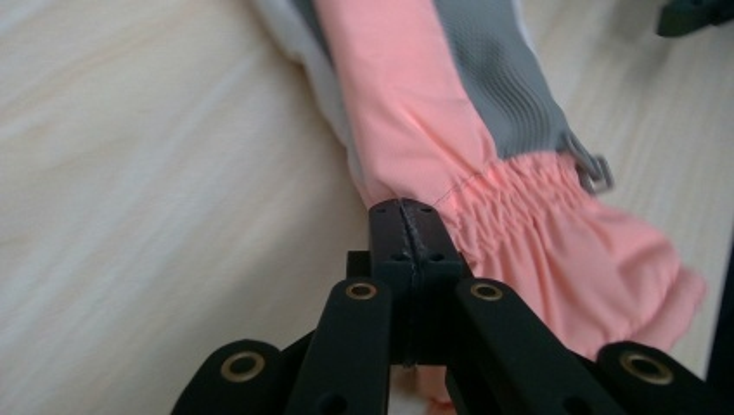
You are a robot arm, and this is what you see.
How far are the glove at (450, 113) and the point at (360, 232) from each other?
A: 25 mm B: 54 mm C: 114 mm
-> B: 54 mm
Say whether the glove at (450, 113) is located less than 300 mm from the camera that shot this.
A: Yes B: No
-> A: Yes
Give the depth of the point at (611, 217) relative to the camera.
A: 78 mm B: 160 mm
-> B: 160 mm
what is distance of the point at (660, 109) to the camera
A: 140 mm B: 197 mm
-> B: 197 mm
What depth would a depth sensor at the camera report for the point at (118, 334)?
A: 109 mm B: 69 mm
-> A: 109 mm
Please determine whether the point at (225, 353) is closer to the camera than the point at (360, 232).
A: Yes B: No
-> A: Yes
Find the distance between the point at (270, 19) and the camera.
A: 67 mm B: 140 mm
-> B: 140 mm
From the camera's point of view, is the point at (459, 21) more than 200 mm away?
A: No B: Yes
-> A: No
